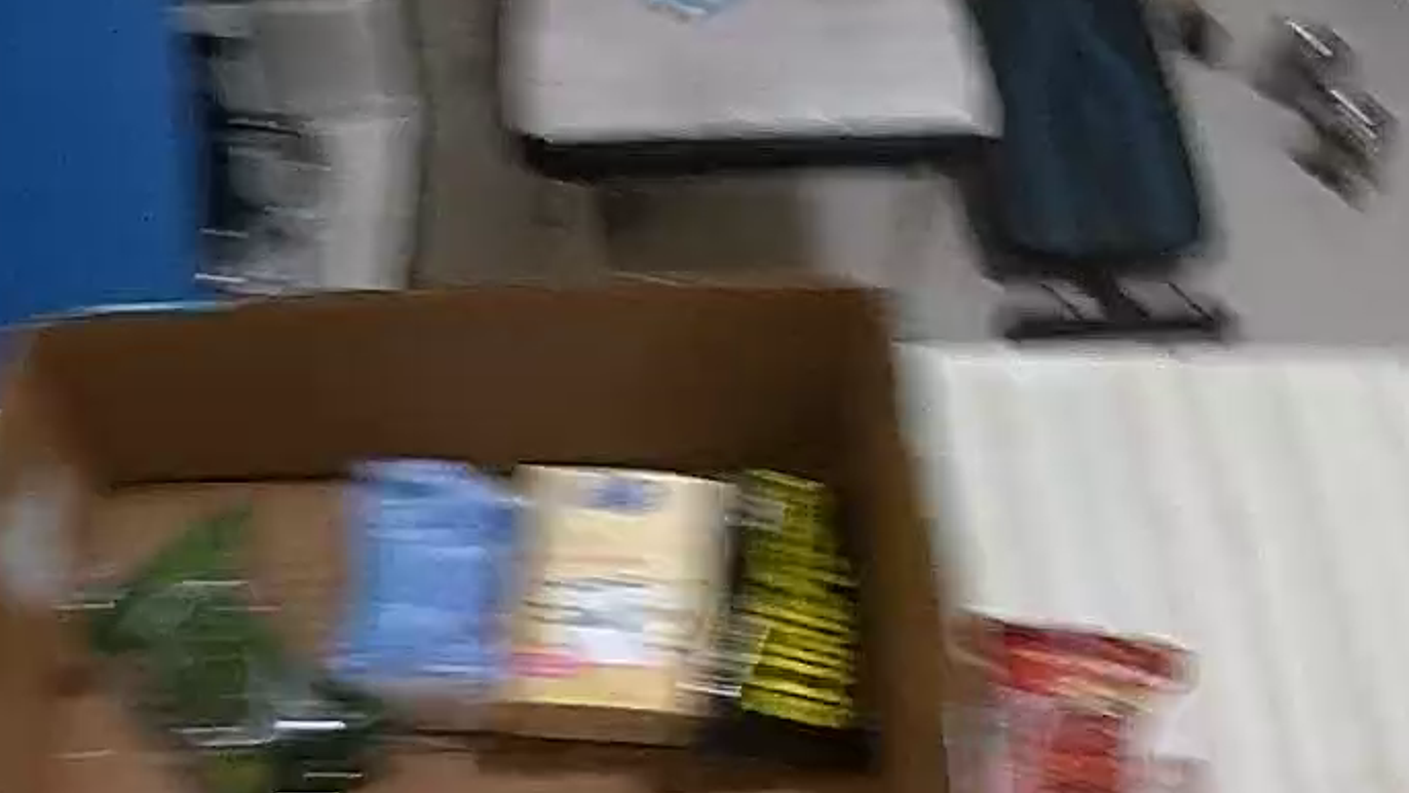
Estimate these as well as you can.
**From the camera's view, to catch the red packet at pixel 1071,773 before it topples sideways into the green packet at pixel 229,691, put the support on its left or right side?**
left

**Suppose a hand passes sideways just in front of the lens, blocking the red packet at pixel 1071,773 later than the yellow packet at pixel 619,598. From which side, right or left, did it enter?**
left

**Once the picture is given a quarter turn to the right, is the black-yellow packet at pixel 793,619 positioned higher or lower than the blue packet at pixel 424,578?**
lower

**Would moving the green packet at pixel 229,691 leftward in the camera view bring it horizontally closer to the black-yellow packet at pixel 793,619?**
no

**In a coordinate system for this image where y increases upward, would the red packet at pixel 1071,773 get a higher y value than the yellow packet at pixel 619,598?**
no

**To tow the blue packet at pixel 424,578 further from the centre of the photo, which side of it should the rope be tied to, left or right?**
left

